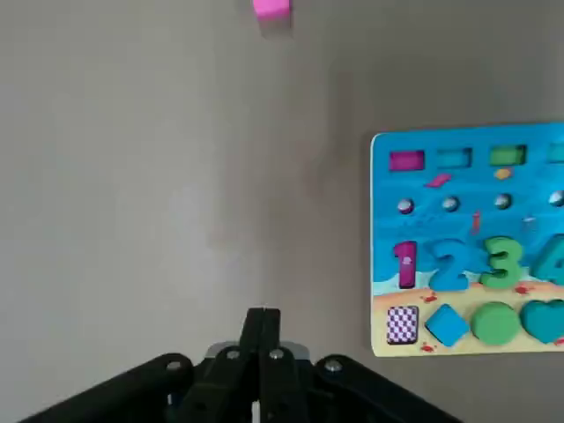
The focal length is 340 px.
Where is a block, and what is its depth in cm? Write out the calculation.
Position in the image: (447, 326)
Edges: (434, 313), (459, 338)
Size in pixels = √((459 − 434)² + (338 − 313)²) = 35 px
Actual size ≈ 2.8 cm
Depth = focal length × actual size ÷ size in pixels = 340 × 2.8 ÷ 35 = 27.2 cm
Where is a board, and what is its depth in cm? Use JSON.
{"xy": [467, 200], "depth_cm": 24.4}
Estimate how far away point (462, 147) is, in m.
0.237
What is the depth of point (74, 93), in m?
0.242
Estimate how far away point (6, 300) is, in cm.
28.3
